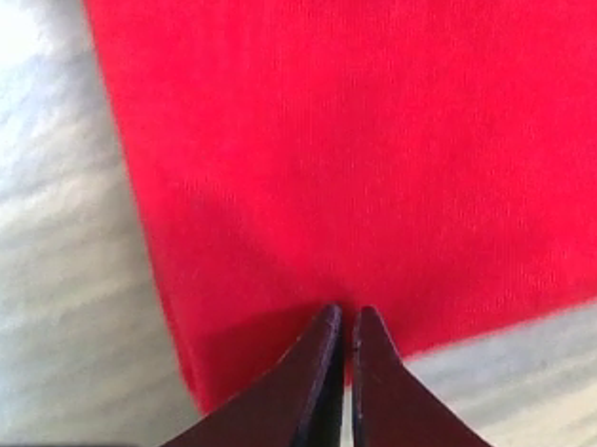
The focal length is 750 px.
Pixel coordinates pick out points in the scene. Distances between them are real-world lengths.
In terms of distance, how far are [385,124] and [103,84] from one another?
0.172 ft

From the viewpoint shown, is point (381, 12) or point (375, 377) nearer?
point (375, 377)

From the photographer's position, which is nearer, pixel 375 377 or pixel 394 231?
pixel 375 377

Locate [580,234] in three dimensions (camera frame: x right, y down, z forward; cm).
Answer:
(6.3, 0.3, 16.2)

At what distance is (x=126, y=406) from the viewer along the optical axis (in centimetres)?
15.2

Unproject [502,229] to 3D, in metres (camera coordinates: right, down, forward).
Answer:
(0.044, 0.001, 0.157)

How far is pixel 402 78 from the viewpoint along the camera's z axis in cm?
14.5

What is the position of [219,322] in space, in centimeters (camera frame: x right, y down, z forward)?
(-1.5, 1.9, 14.7)

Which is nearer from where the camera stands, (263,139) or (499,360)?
(263,139)

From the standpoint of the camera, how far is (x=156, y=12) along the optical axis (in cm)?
13.1

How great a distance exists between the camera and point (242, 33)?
0.14 m

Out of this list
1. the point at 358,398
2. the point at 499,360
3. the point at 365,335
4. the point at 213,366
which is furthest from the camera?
the point at 499,360

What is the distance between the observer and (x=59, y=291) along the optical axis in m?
0.14

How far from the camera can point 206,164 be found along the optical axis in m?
0.14

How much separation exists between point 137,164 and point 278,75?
0.03 metres

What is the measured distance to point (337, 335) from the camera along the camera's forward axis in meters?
0.13

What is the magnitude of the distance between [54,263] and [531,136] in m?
0.10

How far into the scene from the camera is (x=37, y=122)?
134mm

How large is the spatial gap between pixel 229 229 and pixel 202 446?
66 millimetres

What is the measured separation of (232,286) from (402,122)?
0.151 feet

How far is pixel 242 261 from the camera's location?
14.6 centimetres

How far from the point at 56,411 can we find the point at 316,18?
3.56 inches

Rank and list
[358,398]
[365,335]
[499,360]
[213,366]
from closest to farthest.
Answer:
1. [358,398]
2. [365,335]
3. [213,366]
4. [499,360]
